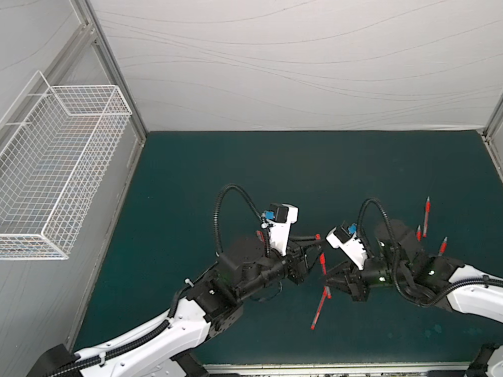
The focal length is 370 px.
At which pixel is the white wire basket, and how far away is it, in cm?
(32, 187), 70.0 cm
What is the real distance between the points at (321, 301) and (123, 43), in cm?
86.4
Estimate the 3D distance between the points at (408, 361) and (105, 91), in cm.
87.6
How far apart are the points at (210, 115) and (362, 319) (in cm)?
78.0
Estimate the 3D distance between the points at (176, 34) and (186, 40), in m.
0.029
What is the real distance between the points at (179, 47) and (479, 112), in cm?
96.5
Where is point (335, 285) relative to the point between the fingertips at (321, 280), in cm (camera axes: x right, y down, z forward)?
2.8, 0.4, -1.9
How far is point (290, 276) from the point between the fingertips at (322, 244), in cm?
10.4
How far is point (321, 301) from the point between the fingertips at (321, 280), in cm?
12.1
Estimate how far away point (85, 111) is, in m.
0.823
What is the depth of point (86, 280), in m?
0.951
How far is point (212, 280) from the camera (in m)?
0.645
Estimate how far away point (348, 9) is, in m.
0.937
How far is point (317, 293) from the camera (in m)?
0.884
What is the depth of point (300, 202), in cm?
71.1
